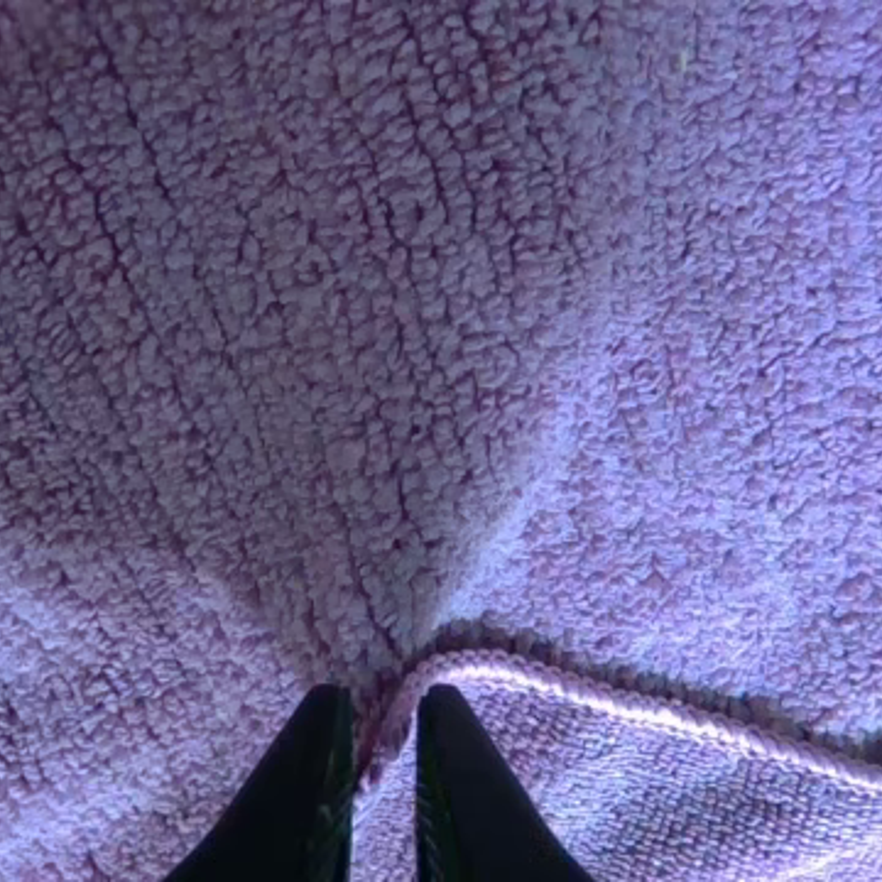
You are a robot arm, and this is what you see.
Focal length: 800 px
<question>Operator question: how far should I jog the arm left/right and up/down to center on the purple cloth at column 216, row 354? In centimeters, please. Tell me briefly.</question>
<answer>Move the gripper 1.7 cm to the left and 4.2 cm up.</answer>
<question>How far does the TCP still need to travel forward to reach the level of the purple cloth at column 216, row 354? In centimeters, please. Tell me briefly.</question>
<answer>I'd say 1.3 cm.</answer>
